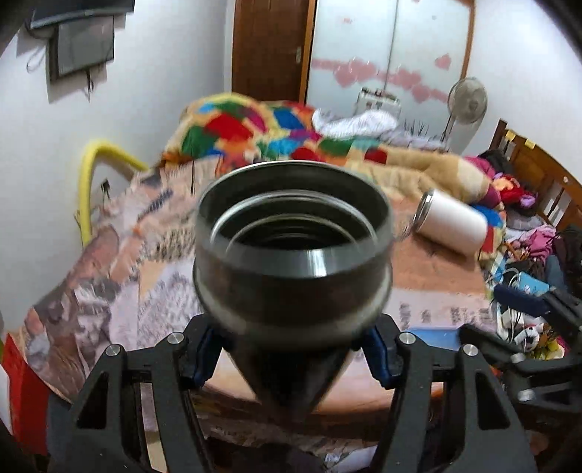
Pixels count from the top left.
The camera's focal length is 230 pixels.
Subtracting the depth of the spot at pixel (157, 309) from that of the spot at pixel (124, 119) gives 711 mm.
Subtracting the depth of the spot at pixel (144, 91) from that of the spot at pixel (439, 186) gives -429 mm.
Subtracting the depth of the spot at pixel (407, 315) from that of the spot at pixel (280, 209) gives -165 mm.
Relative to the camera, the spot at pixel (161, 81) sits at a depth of 1193 mm.
